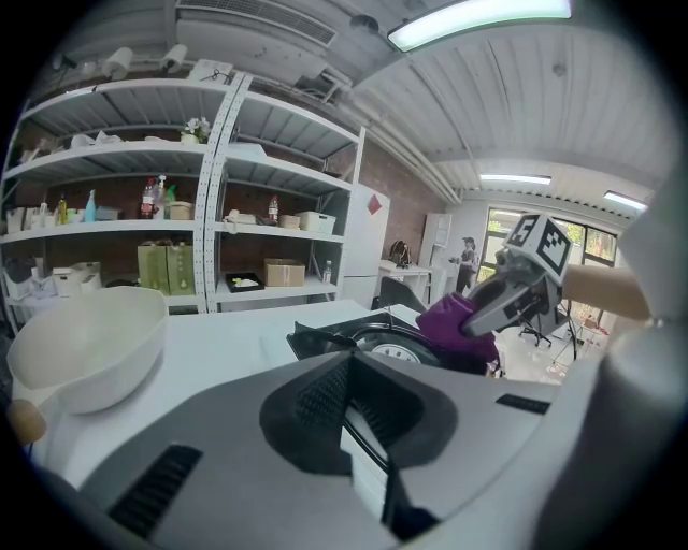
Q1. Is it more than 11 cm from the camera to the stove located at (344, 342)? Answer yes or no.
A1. yes

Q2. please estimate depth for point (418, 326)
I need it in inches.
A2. approximately 8.4 in

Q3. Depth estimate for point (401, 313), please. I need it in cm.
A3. approximately 34.5 cm

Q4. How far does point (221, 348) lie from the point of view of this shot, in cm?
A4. approximately 24.9 cm

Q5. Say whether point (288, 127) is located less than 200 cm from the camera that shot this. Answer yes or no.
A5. yes

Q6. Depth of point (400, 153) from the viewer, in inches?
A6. approximately 82.7 in

